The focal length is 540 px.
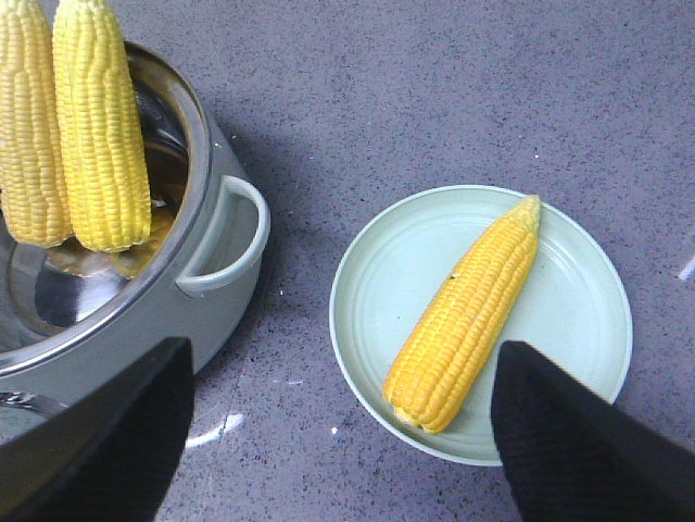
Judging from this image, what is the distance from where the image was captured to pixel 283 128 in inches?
19.41

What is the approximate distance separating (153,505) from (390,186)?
37.3 cm

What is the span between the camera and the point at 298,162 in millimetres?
474

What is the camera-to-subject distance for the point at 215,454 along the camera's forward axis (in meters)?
0.368

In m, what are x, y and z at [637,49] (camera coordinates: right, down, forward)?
(0.259, -0.175, 0.493)

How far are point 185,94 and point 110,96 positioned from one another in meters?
0.045

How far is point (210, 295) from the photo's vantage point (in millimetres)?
329

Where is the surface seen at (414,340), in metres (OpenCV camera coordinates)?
(0.041, 0.061, 0.341)

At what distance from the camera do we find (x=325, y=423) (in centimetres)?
36.8

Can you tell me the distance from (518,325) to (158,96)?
288 mm

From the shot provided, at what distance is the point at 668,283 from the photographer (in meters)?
0.390

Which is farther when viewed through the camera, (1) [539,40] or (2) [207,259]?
(1) [539,40]

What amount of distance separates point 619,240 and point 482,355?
0.155 m

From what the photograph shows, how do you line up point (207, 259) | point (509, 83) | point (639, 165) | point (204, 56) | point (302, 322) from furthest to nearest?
1. point (204, 56)
2. point (509, 83)
3. point (639, 165)
4. point (302, 322)
5. point (207, 259)

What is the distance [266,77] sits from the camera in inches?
20.64

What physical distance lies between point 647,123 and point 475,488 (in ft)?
1.062

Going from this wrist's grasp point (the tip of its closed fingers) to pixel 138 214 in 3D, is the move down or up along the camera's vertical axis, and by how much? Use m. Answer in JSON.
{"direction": "up", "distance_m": 0.049}

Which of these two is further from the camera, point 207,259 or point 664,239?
point 664,239

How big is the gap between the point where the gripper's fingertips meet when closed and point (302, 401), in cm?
27.1

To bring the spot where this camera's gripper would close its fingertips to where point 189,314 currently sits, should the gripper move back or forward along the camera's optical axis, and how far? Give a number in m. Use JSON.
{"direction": "forward", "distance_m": 0.199}

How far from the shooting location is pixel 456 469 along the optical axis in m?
0.346

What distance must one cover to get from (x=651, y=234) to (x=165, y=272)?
34.3 cm

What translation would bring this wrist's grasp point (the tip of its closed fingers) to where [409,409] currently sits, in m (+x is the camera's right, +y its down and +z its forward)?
(0.035, 0.068, 0.199)

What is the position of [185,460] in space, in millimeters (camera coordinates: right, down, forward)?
(-111, 147, 368)

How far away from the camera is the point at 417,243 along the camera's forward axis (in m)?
0.409

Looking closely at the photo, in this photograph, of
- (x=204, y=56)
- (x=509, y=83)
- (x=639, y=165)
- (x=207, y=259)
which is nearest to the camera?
(x=207, y=259)

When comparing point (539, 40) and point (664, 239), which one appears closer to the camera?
point (664, 239)
